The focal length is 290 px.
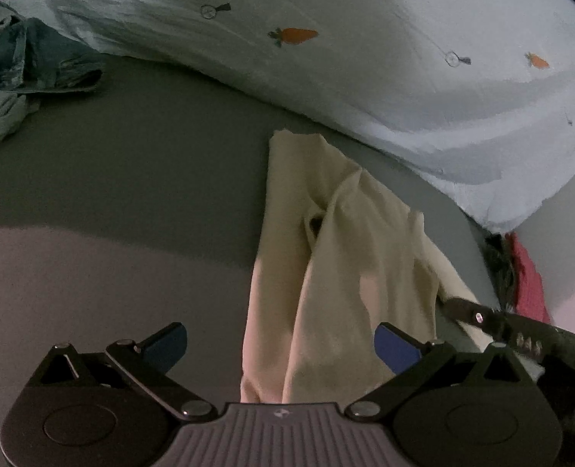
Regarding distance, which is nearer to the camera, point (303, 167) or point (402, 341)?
point (402, 341)

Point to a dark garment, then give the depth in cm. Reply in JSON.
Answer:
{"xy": [501, 267], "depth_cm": 54.0}

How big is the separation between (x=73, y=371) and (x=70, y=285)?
5.95 inches

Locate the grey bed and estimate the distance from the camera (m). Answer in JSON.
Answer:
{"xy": [128, 177], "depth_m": 0.261}

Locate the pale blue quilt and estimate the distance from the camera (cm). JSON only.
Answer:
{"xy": [396, 74], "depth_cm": 43.9}

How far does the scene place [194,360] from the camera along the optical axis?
0.629ft

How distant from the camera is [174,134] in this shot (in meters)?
0.33

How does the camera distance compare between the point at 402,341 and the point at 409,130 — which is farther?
the point at 409,130

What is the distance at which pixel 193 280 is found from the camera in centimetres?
23.2

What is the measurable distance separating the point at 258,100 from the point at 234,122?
4.81 inches

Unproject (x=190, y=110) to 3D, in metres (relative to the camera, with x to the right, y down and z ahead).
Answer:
(-0.144, -0.186, 0.382)

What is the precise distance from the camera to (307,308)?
249 mm

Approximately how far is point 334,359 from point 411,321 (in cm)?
14.4

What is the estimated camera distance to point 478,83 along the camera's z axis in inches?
16.91

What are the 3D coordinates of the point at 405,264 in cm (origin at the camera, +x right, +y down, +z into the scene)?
(17.5, 4.3, 39.4)

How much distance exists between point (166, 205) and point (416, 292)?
341mm

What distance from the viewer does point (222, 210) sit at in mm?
295

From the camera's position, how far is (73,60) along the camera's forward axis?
296 mm

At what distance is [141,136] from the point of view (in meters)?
0.30
